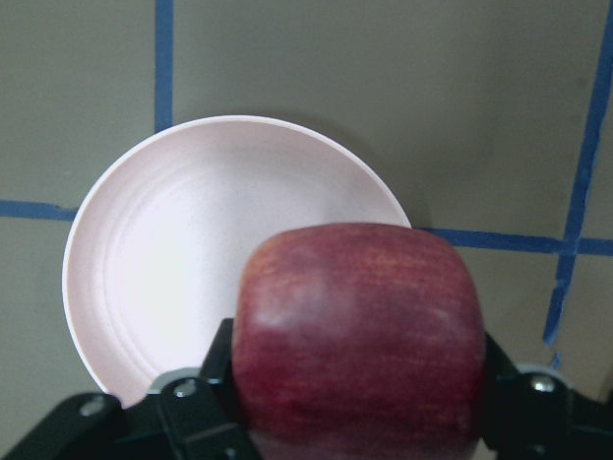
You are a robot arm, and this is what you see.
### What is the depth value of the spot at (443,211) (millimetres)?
265 mm

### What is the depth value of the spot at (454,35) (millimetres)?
245 mm

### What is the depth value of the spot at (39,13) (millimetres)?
251 mm

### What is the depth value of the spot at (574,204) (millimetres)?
261 mm

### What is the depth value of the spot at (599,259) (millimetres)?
268 mm

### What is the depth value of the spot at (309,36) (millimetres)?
248 mm

